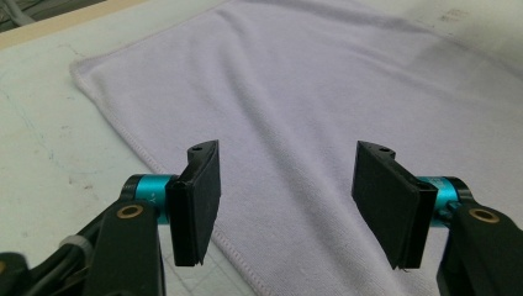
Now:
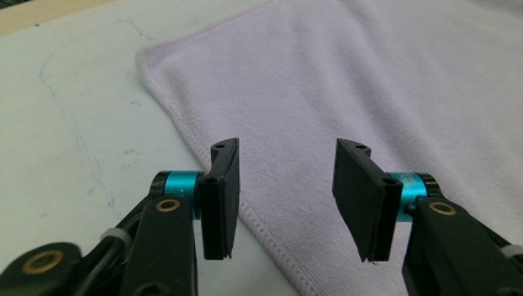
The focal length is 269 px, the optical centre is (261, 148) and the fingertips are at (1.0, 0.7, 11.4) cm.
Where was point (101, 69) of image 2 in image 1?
[45, 78]
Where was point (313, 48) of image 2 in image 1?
[201, 53]
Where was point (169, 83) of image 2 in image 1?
[96, 83]
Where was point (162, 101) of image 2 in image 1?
[90, 96]
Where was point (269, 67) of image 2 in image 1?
[168, 68]
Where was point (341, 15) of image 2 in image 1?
[225, 31]
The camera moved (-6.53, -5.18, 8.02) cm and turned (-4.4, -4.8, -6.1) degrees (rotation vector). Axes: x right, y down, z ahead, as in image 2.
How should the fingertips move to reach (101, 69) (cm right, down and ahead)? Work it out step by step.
In image 1: (45, 78)
Lens distortion: small
With the camera's turn undone = (45, 78) rotated by (4.4, 4.8, 6.1) degrees = (84, 40)
Shift in y = 40 - 69 = -29 px
Pixels from centre = 40 - 148 = -108 px
Depth = (focal length × move down - pixels from centre × move ahead) / shift = (269 × (-5.18) - (-108) × 8.02) / (-29) = (-1393.42 - (-866.16)) / (-29) = -527.26 / (-29) = 18.2 cm
Right of the camera = (x - centre x) × depth / focal length = (101 - 261) × 18.2 / 269 = -10.8 cm
Down from the camera = (y - centre y) × depth / focal length = (69 - 148) × 18.2 / 269 = -5.3 cm
From the fingertips = (right, down, depth) - fingertips = (-10.8, -5.3, 18.2) - (1.0, 0.7, 11.4) = (-11.8, -6.0, 6.8) cm
Between the fingers? no
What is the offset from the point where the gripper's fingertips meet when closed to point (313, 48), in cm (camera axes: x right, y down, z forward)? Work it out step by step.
In image 1: (201, 53)
Lens distortion: small
With the camera's turn undone = (201, 53) rotated by (4.4, 4.8, 6.1) degrees = (234, 26)
Shift in x = 234 - 313 = -79 px
Pixels from centre = 234 - 261 = -27 px
Depth = (focal length × move right - pixels from centre × move ahead) / shift = (269 × (-6.53) - (-27) × 8.02) / (-79) = (-1756.57 - (-216.54)) / (-79) = -1540.03 / (-79) = 19.5 cm
Right of the camera = (x - centre x) × depth / focal length = (313 - 261) × 19.5 / 269 = 3.8 cm
Down from the camera = (y - centre y) × depth / focal length = (48 - 148) × 19.5 / 269 = -7.2 cm
From the fingertips = (right, down, depth) - fingertips = (3.8, -7.2, 19.5) - (1.0, 0.7, 11.4) = (2.8, -7.9, 8.1) cm
Between the fingers? no
